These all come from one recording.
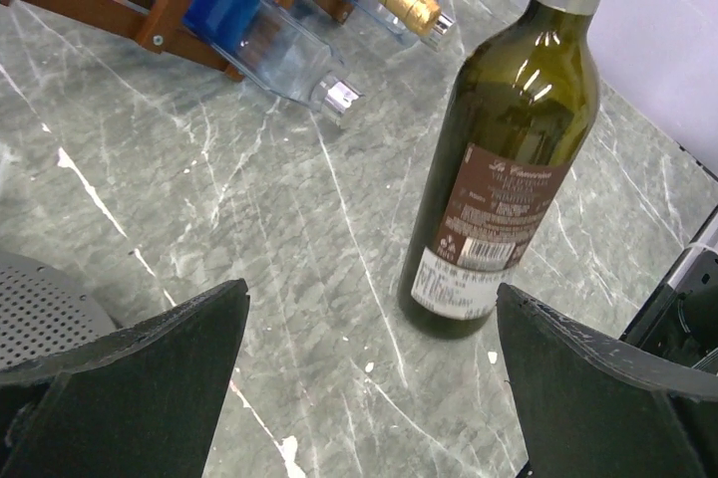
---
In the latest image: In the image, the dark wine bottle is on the right.
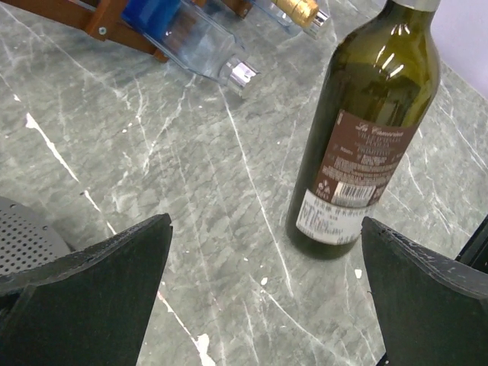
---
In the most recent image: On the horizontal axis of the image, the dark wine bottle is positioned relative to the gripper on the right.
